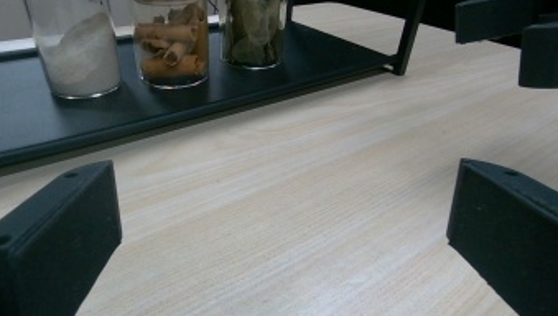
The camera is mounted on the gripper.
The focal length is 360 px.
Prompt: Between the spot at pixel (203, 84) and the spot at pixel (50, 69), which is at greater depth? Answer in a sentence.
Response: The spot at pixel (203, 84) is further.

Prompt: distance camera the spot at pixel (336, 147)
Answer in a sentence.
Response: The camera is 0.258 m from the spot at pixel (336, 147).

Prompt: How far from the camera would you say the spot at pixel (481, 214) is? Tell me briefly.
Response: Roughly 0.089 m from the viewpoint.

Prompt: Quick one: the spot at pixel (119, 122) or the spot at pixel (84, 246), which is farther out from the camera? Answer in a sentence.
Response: I'd go with the spot at pixel (119, 122).

